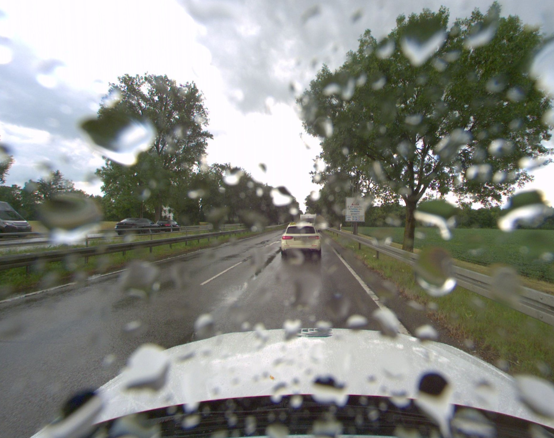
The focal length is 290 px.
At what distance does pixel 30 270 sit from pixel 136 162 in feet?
115

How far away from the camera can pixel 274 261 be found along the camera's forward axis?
1137 centimetres

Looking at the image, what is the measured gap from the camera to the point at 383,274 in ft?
24.7

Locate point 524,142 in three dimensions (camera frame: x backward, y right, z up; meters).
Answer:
(-11.86, 11.12, 3.38)

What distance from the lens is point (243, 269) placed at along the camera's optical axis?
930 cm

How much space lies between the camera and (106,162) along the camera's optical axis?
37330 mm

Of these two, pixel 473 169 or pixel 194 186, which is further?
pixel 194 186

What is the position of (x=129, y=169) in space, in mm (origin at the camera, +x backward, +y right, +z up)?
(-40205, -19346, 6456)

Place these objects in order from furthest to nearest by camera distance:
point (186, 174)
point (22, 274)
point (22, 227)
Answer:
point (186, 174), point (22, 227), point (22, 274)

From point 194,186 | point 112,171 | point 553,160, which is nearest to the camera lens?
point 553,160

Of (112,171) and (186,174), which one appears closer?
(112,171)

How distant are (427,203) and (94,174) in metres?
42.1

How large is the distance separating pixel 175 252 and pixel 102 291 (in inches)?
337

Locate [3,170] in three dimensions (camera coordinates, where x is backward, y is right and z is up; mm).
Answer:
(-32269, -27698, 4906)

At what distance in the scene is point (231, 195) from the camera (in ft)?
203

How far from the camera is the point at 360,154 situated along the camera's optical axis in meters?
12.3

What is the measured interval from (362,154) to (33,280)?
38.1 ft

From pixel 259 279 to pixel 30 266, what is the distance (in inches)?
247

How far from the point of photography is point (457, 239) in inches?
1588

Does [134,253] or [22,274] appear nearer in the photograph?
[22,274]

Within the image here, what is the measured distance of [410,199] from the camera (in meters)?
16.2

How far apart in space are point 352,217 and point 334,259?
62.1 feet

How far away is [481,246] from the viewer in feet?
93.3
